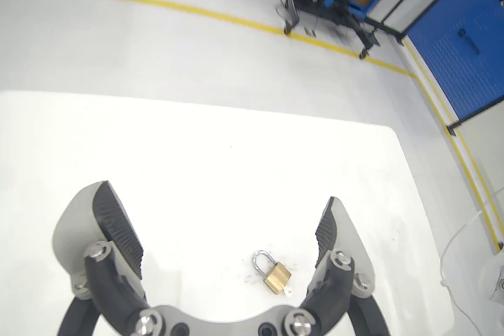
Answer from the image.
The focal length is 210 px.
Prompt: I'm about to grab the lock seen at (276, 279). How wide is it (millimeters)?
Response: Around 45mm

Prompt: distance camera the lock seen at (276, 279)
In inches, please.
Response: Around 14.0in

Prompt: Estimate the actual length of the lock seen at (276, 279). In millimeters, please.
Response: Around 100mm

